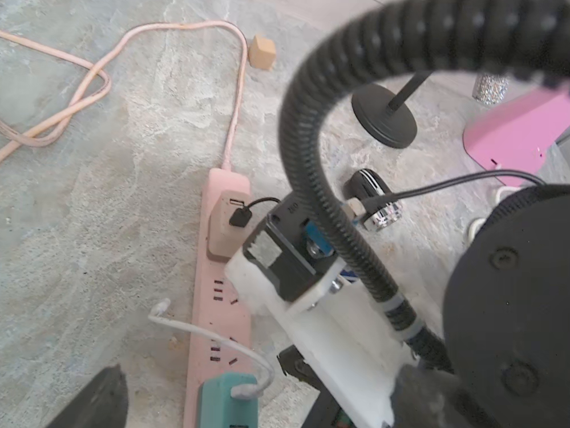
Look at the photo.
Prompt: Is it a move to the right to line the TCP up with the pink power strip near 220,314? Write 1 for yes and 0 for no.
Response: 0

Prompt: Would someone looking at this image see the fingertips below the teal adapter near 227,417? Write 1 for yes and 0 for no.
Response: 0

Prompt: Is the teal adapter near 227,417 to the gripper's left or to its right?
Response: left

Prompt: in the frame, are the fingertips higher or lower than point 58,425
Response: higher

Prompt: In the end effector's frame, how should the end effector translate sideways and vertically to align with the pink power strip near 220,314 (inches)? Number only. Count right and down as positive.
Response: -1.3, 6.2

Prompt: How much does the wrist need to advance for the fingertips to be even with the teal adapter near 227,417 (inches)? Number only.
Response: 3.1

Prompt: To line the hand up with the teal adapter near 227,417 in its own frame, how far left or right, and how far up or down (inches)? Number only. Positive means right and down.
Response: -0.8, 5.8

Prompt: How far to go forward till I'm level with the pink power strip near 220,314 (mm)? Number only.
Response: 164

